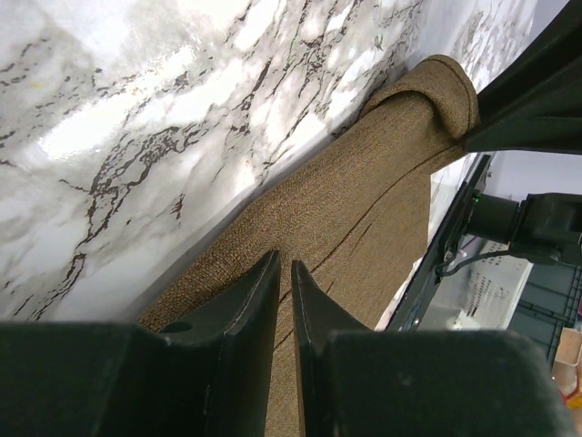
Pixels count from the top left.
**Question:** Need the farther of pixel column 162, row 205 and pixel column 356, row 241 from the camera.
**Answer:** Pixel column 356, row 241

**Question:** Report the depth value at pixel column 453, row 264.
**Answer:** 22.3 inches

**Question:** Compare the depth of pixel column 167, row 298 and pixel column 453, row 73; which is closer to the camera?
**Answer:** Pixel column 167, row 298

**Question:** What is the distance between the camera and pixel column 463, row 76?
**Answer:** 7.9 inches

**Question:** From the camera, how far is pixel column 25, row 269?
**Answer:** 3.1 inches

